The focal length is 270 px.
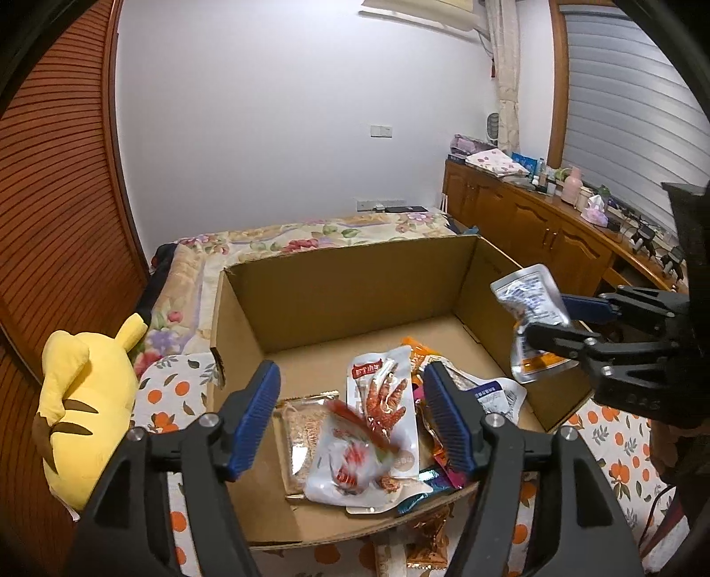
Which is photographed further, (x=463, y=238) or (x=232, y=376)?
(x=463, y=238)

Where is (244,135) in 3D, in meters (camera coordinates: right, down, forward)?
(-0.723, -1.065, 1.498)

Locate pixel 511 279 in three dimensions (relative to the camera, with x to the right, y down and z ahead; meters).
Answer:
(0.113, -0.011, 0.171)

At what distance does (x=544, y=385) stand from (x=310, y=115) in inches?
75.87

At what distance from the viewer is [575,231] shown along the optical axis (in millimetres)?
1014

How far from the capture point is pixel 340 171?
1.865 m

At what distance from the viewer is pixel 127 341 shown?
18.06 inches

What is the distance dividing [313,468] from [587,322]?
0.243 metres

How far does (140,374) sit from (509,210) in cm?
192.3

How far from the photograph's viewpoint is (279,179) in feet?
5.803

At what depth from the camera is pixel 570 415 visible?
0.612 feet

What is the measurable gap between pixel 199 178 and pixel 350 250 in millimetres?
1844

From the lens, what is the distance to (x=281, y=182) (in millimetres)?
1787

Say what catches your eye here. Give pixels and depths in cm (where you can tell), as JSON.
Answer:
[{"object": "yellow plush toy", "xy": [84, 399]}, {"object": "clear chicken-feet packet", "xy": [382, 399]}, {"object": "open cardboard box", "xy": [355, 283], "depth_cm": 30.1}, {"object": "wooden cabinet", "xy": [532, 231], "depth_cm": 131.5}, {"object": "bed", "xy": [311, 235], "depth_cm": 120.6}]

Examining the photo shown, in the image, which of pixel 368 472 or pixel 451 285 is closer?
pixel 368 472

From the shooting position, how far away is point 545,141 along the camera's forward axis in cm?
133.8

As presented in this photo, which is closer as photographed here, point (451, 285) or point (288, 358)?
point (288, 358)

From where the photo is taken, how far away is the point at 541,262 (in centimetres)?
129.1
